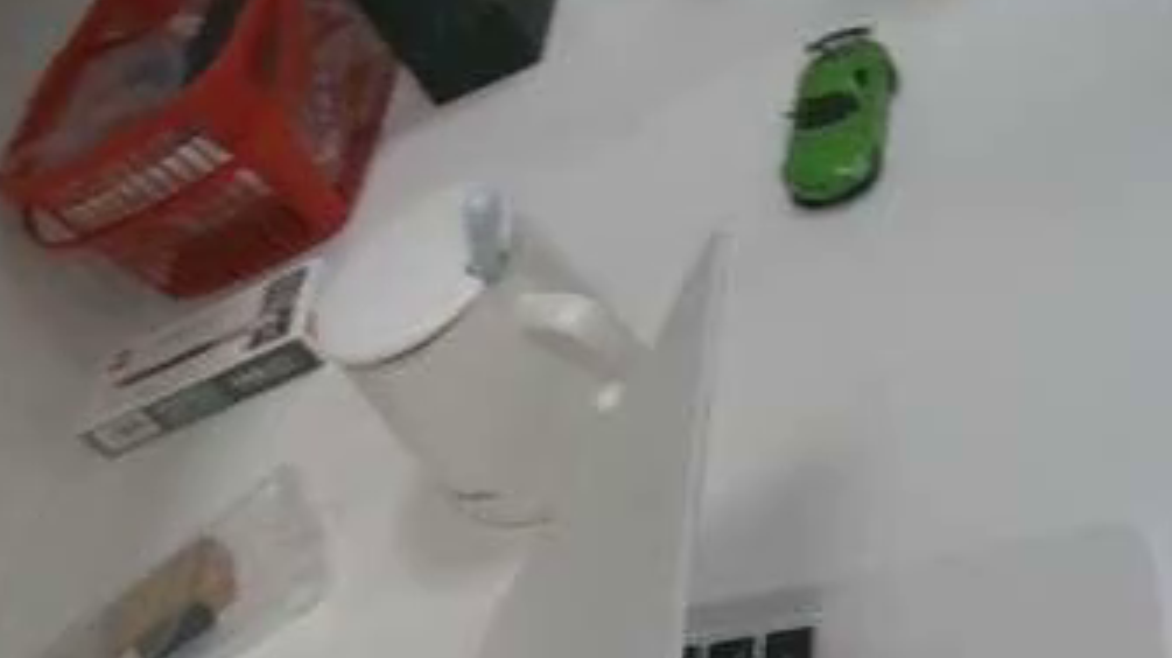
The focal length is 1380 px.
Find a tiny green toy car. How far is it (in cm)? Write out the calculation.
Location: (837, 127)
Edge pixels: (796, 110), (886, 126)
Size in the image = √((886 − 796)² + (126 − 110)²) = 91 px
Real size ≈ 3.5 cm
Distance from the camera = focal length × real size / size in the image = 1380 × 3.5 / 91 = 53.1 cm
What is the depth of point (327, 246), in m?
0.74
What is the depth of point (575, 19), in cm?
74.5
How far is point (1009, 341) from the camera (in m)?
0.44
